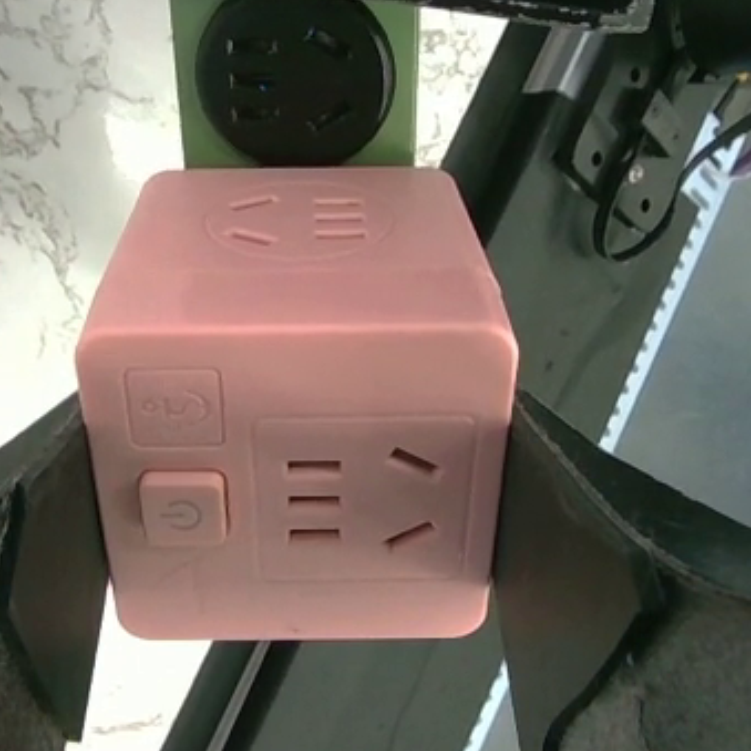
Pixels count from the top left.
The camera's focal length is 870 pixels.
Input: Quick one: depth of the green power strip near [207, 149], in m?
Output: 0.17 m from the camera.
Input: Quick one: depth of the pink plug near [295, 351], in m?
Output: 0.11 m from the camera.
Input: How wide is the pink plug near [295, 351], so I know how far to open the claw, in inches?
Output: Close to 2 in.
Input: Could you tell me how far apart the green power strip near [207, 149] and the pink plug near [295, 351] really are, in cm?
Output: About 7 cm apart.
